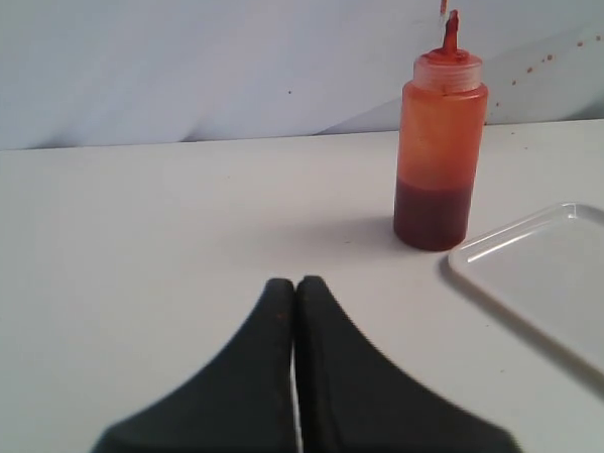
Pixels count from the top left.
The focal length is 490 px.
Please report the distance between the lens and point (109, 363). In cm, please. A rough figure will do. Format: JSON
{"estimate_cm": 36}
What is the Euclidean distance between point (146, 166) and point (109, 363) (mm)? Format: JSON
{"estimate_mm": 326}
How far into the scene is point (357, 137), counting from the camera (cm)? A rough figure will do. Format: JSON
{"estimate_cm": 69}
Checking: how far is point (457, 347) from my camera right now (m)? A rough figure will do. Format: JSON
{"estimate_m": 0.36}
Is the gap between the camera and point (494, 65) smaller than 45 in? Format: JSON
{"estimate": true}
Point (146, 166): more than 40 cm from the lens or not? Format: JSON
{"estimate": true}
